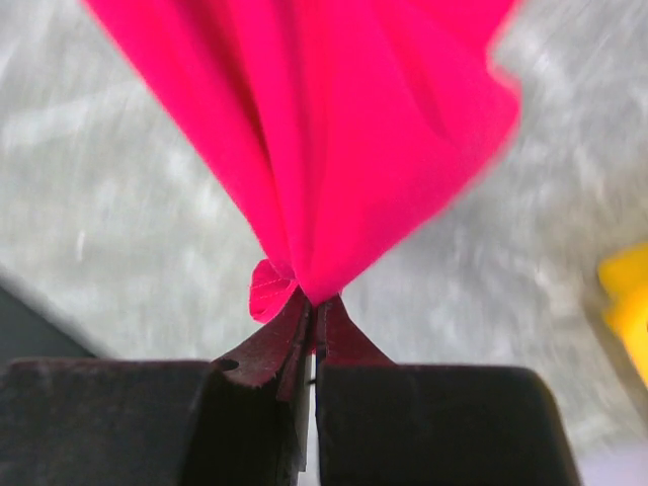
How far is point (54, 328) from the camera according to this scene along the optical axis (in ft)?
1.04

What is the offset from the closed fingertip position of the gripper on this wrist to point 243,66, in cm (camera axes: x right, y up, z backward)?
(-3.7, 10.2, -4.0)

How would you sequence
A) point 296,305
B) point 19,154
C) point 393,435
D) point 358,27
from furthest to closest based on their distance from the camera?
1. point 19,154
2. point 358,27
3. point 296,305
4. point 393,435

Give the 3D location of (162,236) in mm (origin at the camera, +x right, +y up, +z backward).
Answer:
(-116, 3, -270)

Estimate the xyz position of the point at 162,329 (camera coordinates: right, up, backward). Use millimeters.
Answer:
(-134, -70, -313)

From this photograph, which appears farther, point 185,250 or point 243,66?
point 185,250

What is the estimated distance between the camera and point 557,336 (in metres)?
0.29

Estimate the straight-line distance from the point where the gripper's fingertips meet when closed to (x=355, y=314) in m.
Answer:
0.15

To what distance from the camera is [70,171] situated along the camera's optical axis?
0.25 metres

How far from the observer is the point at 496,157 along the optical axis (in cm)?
23.1

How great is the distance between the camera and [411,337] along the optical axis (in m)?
0.30

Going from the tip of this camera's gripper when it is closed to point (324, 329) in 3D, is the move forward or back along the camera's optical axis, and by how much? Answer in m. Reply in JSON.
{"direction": "back", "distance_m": 0.052}

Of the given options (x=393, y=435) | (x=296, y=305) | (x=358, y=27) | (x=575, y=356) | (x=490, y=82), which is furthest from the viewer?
(x=575, y=356)

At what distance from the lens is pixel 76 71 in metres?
0.22

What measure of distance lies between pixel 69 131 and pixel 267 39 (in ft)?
0.47

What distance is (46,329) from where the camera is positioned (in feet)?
1.04

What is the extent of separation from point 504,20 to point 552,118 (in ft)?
0.20

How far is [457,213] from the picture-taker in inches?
9.83

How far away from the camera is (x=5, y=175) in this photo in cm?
25.4

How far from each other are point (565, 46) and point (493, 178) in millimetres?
76

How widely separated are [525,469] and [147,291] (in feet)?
1.01

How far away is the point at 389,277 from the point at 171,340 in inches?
7.17

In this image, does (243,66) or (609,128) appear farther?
(609,128)

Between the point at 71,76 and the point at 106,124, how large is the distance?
3.0cm

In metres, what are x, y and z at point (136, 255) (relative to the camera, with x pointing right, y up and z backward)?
(-0.138, -0.010, -0.279)

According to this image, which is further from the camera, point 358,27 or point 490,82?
point 490,82

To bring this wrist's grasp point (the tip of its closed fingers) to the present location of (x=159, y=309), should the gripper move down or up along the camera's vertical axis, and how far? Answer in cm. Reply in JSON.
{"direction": "down", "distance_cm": 3.4}
